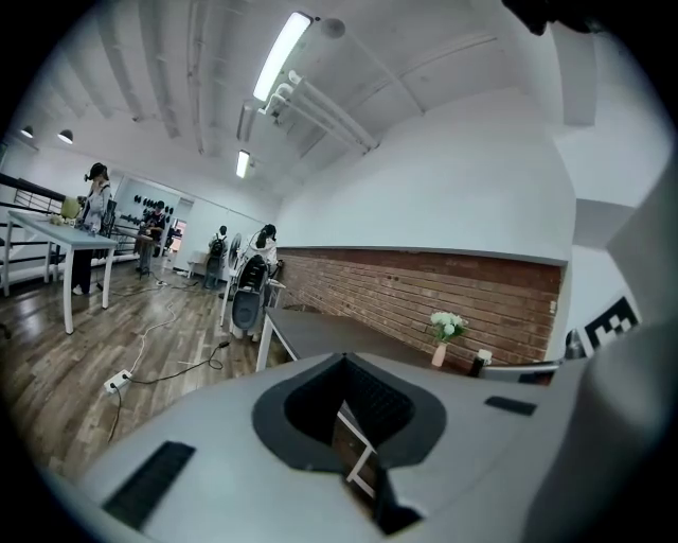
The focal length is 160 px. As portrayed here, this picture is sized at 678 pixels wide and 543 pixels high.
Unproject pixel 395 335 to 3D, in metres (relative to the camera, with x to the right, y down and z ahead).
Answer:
(0.401, 0.471, 1.097)

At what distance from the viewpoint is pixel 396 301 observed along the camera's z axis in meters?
1.171

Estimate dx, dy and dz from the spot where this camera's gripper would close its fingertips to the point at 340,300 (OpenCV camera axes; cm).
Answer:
(-1.3, 25.1, 154.6)

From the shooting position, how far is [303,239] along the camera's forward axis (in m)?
2.501

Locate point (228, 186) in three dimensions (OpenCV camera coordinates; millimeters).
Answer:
(-3128, -2377, 3590)

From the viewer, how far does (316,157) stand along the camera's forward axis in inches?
100.92

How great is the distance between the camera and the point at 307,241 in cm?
236.0

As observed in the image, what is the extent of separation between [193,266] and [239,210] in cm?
198.3

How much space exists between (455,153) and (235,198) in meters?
4.903

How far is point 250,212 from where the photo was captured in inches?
160.10

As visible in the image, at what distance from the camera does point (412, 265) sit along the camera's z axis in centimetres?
114.6

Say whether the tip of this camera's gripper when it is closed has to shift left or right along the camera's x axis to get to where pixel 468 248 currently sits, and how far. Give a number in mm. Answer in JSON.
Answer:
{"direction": "right", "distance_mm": 705}

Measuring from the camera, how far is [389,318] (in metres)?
1.175

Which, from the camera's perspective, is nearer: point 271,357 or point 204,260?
point 271,357

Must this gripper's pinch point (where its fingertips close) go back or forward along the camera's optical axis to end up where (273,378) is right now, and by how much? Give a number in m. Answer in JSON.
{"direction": "back", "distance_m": 0.038}

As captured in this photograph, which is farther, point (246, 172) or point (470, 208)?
point (246, 172)

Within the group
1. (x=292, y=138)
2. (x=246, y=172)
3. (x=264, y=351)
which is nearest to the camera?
(x=264, y=351)

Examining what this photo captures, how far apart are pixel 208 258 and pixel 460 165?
449.8cm

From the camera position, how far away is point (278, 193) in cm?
433.0

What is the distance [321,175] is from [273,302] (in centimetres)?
242.3

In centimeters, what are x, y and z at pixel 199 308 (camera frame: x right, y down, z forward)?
(-224.5, 58.0, 202.4)

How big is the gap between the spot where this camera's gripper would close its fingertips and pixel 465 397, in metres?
0.078

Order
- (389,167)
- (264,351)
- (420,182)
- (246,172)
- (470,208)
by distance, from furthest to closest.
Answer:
(246,172), (389,167), (420,182), (264,351), (470,208)

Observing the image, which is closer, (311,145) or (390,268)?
(390,268)

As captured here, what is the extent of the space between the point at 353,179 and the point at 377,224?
0.907 metres

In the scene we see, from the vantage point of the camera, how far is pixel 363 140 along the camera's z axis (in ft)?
5.300

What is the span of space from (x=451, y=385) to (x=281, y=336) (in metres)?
0.748
